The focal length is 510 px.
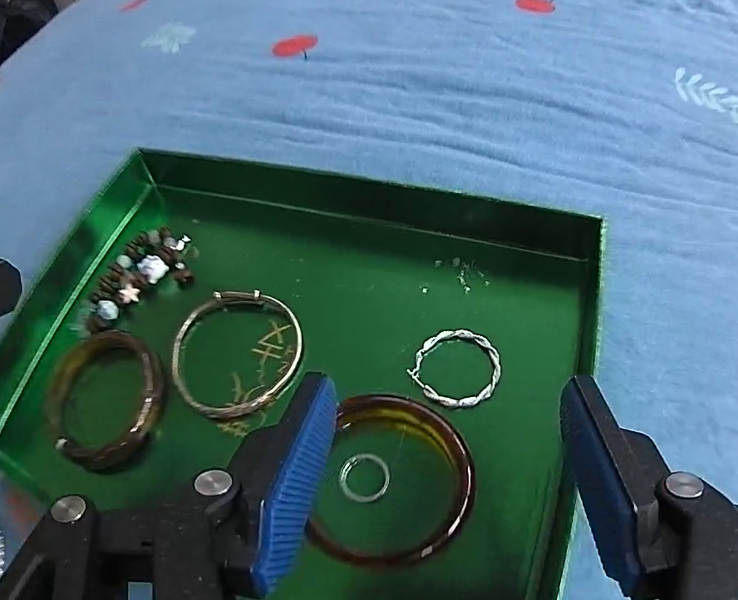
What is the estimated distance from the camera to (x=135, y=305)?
279mm

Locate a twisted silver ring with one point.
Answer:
(460,368)

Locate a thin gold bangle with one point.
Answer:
(238,354)

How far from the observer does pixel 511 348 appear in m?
0.236

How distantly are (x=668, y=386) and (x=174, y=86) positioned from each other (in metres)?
0.456

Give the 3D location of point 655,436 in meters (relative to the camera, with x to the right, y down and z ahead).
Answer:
(0.125, 0.065, 0.199)

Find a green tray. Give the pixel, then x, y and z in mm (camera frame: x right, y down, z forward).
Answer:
(371, 204), at (1, -52, 280)

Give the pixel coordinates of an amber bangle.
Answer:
(400, 478)

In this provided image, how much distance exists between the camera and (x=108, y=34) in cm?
55.5

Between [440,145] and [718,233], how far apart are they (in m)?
0.192

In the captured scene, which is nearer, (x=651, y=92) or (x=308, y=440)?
(x=308, y=440)

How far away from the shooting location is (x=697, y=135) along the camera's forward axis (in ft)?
1.029

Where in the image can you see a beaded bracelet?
[142,275]

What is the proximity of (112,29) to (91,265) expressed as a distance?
45.9cm

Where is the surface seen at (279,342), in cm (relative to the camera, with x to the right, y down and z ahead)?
(-4.5, 2.1, 25.3)

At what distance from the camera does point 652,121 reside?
1.074 ft

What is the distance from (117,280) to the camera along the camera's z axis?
0.282 meters

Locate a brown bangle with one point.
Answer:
(106,412)

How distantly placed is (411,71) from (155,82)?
9.92 inches

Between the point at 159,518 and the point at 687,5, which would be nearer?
the point at 159,518

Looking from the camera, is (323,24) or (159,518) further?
(323,24)

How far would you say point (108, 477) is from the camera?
22.1 cm

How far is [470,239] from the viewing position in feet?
0.888
